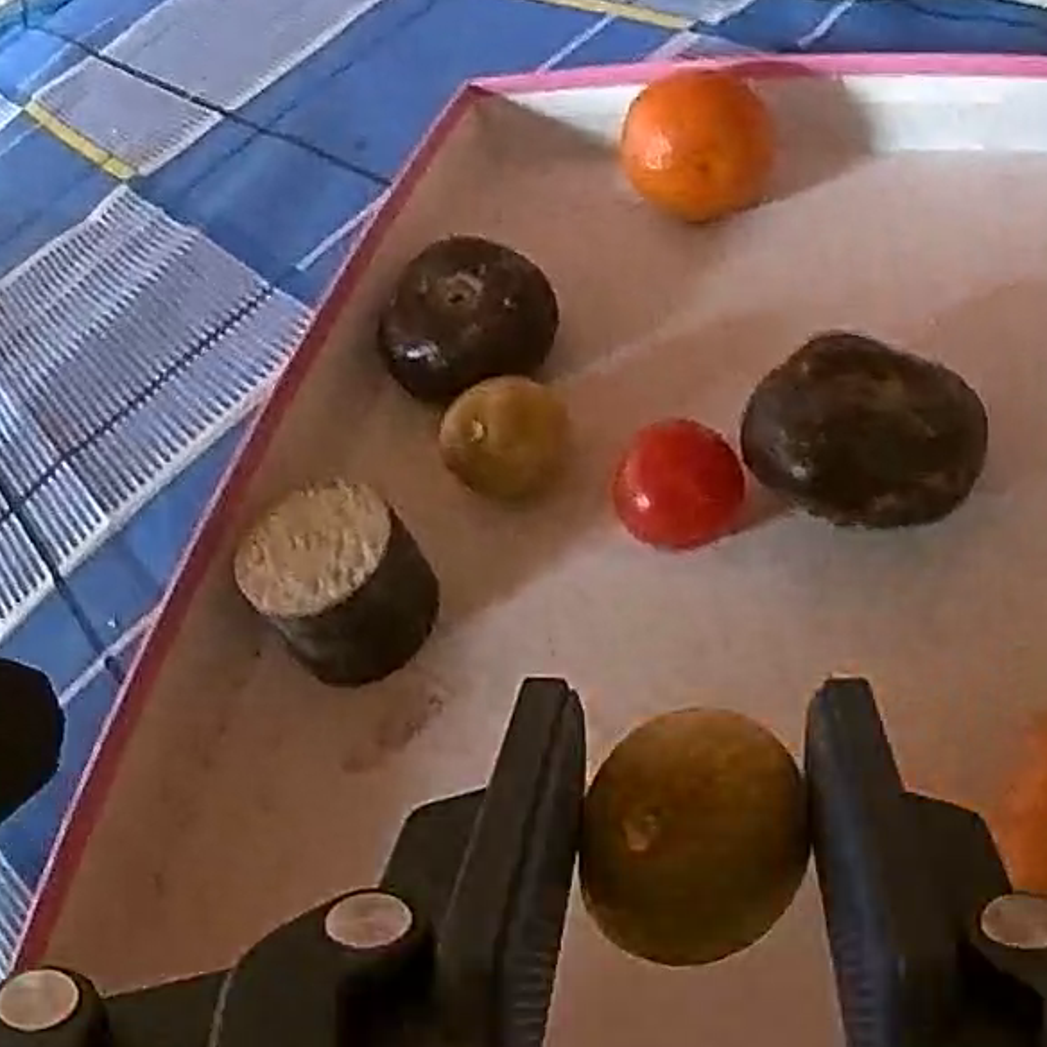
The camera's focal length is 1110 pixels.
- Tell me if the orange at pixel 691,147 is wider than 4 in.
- No.
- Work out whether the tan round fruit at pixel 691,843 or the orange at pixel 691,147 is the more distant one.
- The more distant is the orange.
